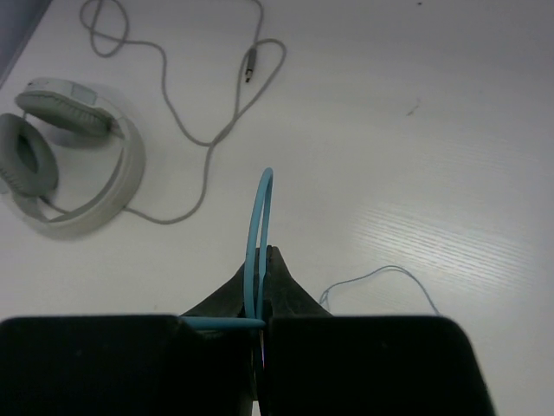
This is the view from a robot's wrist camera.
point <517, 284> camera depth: 330 millimeters
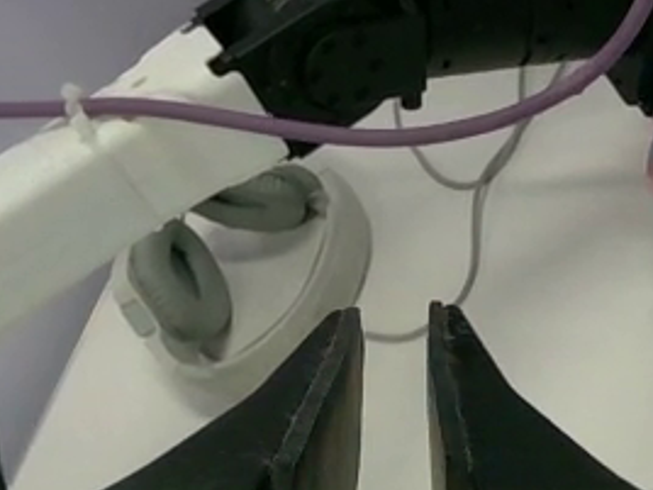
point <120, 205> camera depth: 399 millimeters
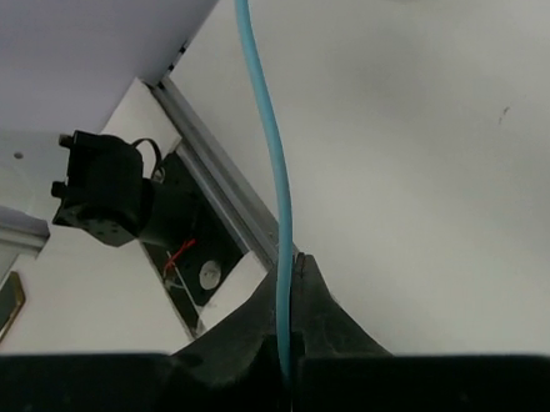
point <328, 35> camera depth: 476 millimeters
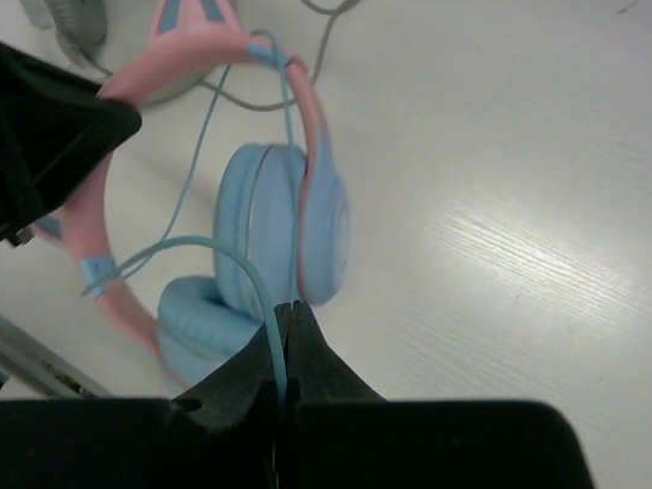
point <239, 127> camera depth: 444 millimeters
